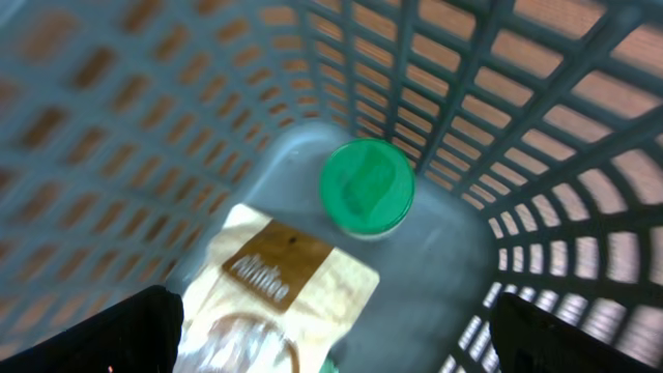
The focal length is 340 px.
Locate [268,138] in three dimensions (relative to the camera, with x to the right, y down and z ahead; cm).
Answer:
(-6.0, -4.6, 31.3)

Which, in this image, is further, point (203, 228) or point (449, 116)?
point (203, 228)

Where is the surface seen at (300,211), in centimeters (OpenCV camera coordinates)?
(-3.0, 2.3, 31.6)

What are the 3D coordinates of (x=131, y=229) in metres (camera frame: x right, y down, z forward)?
(-0.141, 0.029, 0.233)

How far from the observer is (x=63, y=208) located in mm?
183

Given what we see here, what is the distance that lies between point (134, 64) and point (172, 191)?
0.100 metres

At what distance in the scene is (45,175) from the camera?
166 millimetres

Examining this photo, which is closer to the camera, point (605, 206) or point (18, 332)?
point (605, 206)

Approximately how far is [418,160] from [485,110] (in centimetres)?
9.9

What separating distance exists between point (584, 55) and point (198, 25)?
0.609 ft

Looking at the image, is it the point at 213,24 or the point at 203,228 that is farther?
the point at 203,228

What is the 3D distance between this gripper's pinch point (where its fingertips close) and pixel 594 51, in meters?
0.130

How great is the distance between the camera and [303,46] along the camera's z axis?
228mm

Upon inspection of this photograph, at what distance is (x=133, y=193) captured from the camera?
8.55 inches

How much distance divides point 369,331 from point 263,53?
0.234 metres

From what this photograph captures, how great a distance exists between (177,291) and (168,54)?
21.3cm

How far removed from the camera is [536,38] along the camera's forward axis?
0.131 metres

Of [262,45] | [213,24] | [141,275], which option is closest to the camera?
[213,24]

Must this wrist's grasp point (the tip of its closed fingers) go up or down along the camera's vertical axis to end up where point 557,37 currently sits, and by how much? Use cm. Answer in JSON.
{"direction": "up", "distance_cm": 9.0}

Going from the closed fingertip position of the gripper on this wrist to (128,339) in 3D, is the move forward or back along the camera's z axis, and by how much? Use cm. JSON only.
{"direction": "back", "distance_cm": 1.9}

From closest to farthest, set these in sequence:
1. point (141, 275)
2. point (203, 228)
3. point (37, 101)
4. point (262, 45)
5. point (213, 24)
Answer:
point (37, 101)
point (213, 24)
point (262, 45)
point (141, 275)
point (203, 228)

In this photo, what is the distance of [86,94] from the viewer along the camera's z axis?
0.531 feet

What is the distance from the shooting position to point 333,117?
30.7 centimetres

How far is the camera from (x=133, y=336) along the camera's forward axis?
77 millimetres

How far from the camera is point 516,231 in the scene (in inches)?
9.13

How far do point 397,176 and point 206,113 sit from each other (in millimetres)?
137

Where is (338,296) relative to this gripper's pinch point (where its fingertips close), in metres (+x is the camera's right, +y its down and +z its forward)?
(0.005, 0.045, 0.147)
